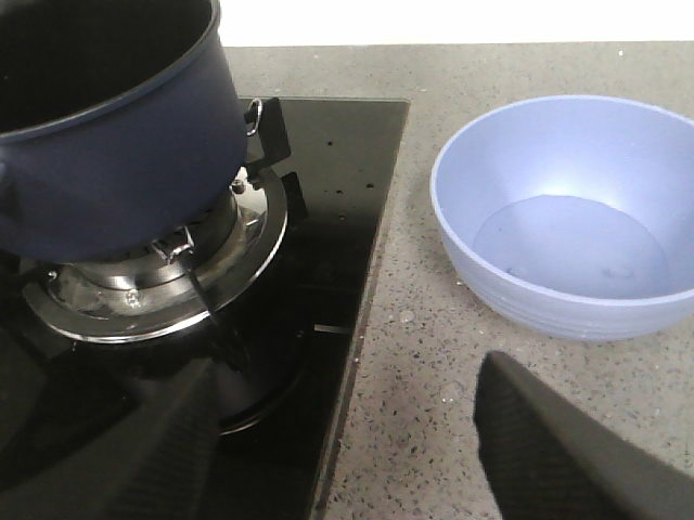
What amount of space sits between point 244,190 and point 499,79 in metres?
0.242

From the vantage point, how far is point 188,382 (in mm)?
98

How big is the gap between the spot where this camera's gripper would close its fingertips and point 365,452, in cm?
15.7

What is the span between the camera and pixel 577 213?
1.051 feet

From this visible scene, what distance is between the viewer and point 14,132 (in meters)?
0.211

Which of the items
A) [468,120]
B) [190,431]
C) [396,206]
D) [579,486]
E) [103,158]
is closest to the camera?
[579,486]

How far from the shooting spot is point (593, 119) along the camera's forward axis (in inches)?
11.87

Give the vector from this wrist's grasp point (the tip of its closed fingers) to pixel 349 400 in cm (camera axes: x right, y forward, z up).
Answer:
(-0.2, 16.0, -4.7)

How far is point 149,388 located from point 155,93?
0.516 feet

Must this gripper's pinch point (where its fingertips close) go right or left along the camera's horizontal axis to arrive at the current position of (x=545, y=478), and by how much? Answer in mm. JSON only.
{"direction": "right", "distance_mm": 29}

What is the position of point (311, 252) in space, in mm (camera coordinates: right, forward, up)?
(-26, 342, -3)

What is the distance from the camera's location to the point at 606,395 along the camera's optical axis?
0.263m

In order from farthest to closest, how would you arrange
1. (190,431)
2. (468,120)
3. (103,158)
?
(468,120)
(103,158)
(190,431)

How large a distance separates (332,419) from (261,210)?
0.517ft

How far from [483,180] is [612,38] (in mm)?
293

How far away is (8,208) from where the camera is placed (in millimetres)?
240

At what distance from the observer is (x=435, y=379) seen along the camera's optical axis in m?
0.280

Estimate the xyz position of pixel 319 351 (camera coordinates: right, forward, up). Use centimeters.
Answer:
(-1.8, 29.3, -5.7)

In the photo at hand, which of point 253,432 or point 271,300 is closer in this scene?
point 253,432

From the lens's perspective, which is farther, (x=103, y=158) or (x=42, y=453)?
(x=42, y=453)

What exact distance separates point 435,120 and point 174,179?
0.792 feet

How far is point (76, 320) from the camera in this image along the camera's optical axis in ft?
1.051

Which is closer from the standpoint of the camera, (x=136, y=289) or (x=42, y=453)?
(x=42, y=453)

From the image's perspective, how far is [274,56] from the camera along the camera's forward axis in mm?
539

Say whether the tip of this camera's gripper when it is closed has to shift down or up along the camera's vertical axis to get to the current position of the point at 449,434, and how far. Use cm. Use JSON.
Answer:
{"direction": "down", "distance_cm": 5.9}

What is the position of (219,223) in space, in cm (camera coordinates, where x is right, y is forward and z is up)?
(-8.4, 33.9, 1.6)
